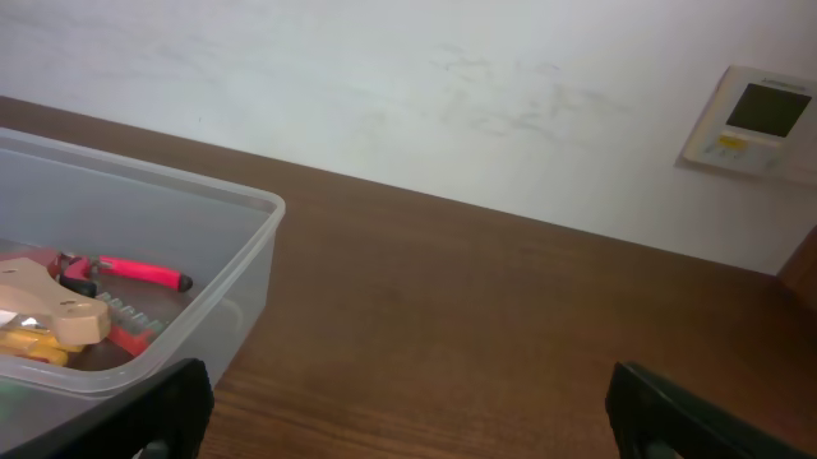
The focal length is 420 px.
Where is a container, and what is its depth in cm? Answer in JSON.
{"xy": [236, 276], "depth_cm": 23.4}
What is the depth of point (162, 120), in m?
0.625
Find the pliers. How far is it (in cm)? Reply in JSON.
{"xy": [134, 270], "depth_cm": 33.8}
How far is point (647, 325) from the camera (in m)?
0.449
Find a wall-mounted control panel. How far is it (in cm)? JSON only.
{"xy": [753, 121], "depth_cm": 52.4}
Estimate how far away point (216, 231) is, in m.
0.329
